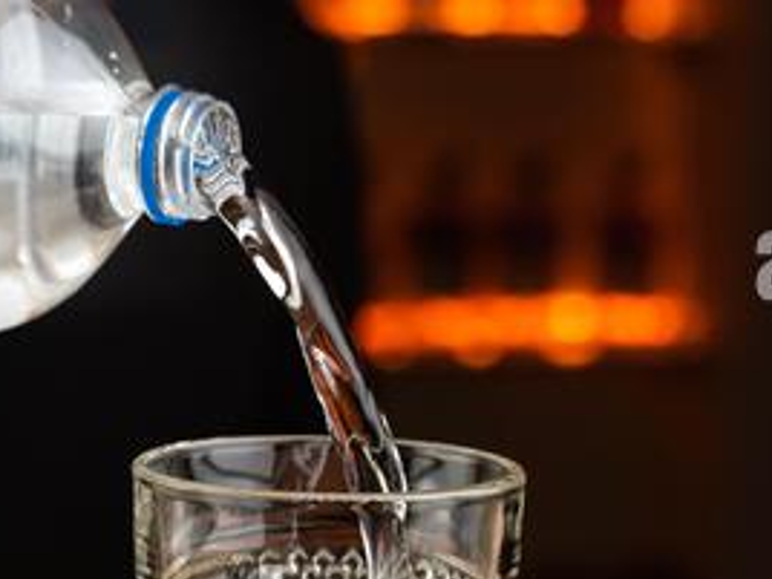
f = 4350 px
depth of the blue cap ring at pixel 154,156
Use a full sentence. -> The estimated depth of the blue cap ring at pixel 154,156 from the camera is 91.1 cm.
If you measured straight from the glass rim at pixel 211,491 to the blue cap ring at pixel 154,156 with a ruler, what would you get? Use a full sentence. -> The segment joining the glass rim at pixel 211,491 and the blue cap ring at pixel 154,156 has a length of 7.2 cm.
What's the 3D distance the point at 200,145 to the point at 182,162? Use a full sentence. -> A straight line from the point at 200,145 to the point at 182,162 would be 0.5 cm long.
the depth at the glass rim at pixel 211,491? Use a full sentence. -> The distance between the lens and the glass rim at pixel 211,491 is 90.3 cm.
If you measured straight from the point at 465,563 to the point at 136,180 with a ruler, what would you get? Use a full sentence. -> The segment joining the point at 465,563 and the point at 136,180 has a length of 10.8 cm.
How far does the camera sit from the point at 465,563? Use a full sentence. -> The scene depth at the point at 465,563 is 92.2 cm.
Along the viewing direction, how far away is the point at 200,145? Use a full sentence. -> The point at 200,145 sits 90.8 cm from the camera.
